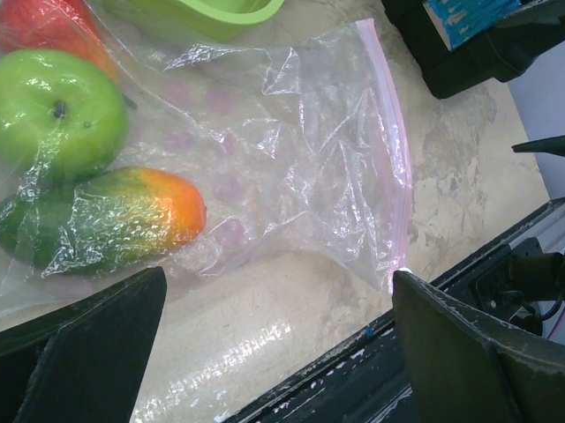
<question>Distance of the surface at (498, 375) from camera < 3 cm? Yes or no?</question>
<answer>no</answer>
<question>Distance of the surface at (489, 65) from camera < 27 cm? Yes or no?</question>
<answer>no</answer>
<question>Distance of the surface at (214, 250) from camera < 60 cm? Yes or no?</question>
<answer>yes</answer>
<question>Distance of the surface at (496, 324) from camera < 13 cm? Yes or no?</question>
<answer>yes</answer>
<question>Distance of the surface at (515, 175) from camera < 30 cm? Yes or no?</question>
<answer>no</answer>
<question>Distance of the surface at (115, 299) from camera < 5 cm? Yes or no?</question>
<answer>no</answer>
